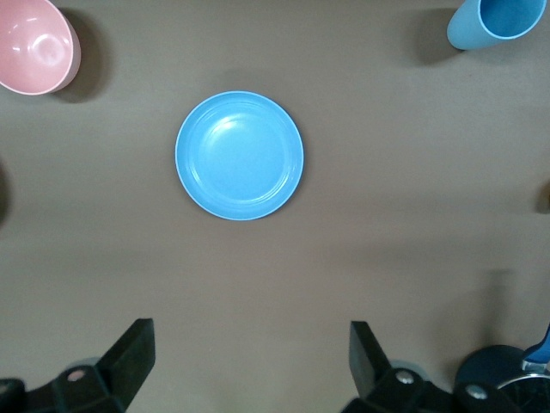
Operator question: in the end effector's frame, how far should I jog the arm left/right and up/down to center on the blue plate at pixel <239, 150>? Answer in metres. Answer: Go 0.046 metres to the left and 0.108 metres up.
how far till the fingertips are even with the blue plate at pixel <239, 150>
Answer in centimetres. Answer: 37.9 centimetres or so.
